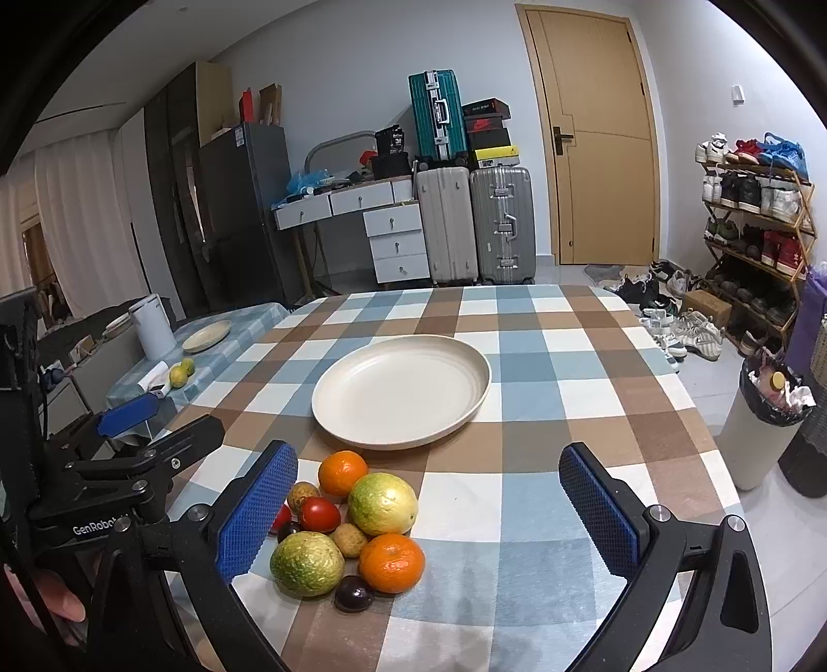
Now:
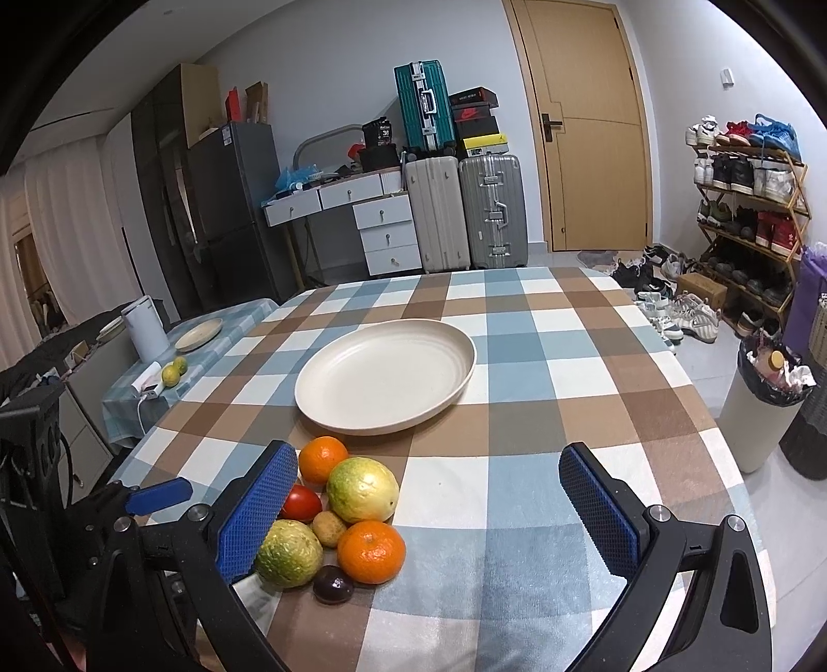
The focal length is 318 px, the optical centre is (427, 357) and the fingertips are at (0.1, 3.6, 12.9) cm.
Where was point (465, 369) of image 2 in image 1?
[480, 387]
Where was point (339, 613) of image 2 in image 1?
[359, 621]
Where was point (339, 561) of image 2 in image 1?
[361, 571]
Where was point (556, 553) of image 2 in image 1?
[565, 565]
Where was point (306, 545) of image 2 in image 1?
[329, 556]
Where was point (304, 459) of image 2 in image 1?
[325, 472]
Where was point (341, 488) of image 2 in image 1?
[364, 503]
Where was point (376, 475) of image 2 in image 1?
[398, 491]
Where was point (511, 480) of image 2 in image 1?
[524, 496]
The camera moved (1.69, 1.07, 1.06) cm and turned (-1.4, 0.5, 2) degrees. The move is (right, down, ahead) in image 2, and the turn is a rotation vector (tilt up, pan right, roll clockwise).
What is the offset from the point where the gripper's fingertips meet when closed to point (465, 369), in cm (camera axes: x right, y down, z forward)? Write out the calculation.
Match in image 1: (480, 387)
Lens distortion: small
With the camera's turn undone = (480, 387) rotated by (1.4, -0.5, -2) degrees = (478, 377)
Disparity in x = 478 - 465 = 13 px
Pixels from centre = 478 - 427 = 51 px
Depth = (focal length · move right - pixels from centre · move ahead) / disparity = (318 · 1.69 - 51 · 1.06) / 13 = (537.42 - 54.06) / 13 = 483.36 / 13 = 37.2 cm
Right of the camera = (x - centre x) · depth / focal length = (465 - 427) · 37.2 / 318 = 4.4 cm
Down from the camera = (y - centre y) · depth / focal length = (369 - 357) · 37.2 / 318 = 1.4 cm
From the fingertips = (right, down, depth) - fingertips = (4.4, 1.4, 37.2) - (0.1, 3.6, 12.9) = (4.3, -2.2, 24.3) cm
Would closing now pinch that exact spot? no
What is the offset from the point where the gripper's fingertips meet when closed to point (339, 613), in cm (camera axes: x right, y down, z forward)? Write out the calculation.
Match in image 1: (359, 621)
Lens distortion: too large to triangulate
Depth by eye ≈ 16.0 cm
Right of the camera ≈ -6.1 cm
Down from the camera ≈ 17.7 cm
From the fingertips = (right, down, depth) - fingertips = (-6.1, 17.7, 16.0) - (0.1, 3.6, 12.9) = (-6.2, 14.1, 3.1) cm
Would closing now pinch that exact spot? no
